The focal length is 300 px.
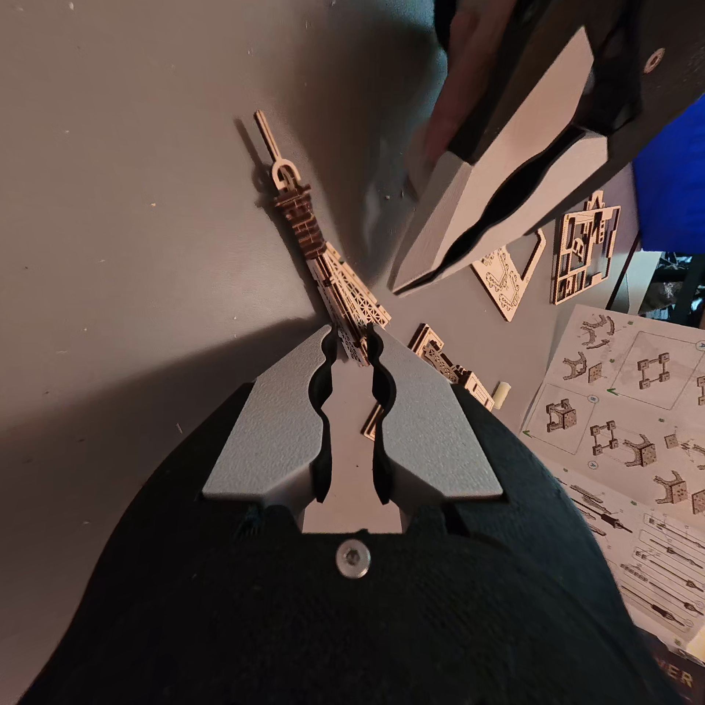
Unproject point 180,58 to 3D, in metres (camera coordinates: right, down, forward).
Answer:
(-0.059, -0.100, 0.101)

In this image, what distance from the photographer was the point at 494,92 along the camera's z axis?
0.092 meters

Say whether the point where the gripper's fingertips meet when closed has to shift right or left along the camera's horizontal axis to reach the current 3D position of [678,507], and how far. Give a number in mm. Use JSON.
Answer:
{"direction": "right", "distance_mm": 288}

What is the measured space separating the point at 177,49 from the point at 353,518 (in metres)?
0.241

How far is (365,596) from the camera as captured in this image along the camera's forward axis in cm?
4.5

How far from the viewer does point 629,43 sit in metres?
0.091

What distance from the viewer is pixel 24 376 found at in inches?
3.65

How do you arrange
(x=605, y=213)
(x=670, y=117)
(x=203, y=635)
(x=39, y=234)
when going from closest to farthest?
(x=203, y=635), (x=39, y=234), (x=670, y=117), (x=605, y=213)

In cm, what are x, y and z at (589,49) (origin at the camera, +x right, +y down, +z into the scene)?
(7.0, -9.0, 8.8)

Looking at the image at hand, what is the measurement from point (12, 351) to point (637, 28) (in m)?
0.209

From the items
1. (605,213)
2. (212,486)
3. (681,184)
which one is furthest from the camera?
(681,184)

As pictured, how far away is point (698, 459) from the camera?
26.8 centimetres

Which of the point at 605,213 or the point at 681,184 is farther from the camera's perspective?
the point at 681,184

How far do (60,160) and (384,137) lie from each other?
0.137m

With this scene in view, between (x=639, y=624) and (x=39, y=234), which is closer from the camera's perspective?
(x=39, y=234)

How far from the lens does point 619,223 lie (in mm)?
409

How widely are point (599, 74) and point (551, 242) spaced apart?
0.216m

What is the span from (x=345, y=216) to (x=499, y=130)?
75 millimetres

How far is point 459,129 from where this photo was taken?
4.10 inches

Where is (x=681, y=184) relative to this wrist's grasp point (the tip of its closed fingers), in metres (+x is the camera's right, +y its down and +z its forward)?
(0.429, -0.204, 0.233)

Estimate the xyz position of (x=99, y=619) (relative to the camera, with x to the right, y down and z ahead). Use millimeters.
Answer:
(-39, 41, 46)

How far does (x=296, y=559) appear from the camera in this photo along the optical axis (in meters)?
0.049

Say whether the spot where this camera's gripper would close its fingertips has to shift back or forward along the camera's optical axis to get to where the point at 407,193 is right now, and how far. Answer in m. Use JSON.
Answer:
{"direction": "forward", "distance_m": 0.020}

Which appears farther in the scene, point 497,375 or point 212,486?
point 497,375

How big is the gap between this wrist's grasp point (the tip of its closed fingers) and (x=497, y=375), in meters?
0.191

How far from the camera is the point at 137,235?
4.06 inches

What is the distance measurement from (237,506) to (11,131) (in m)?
0.119
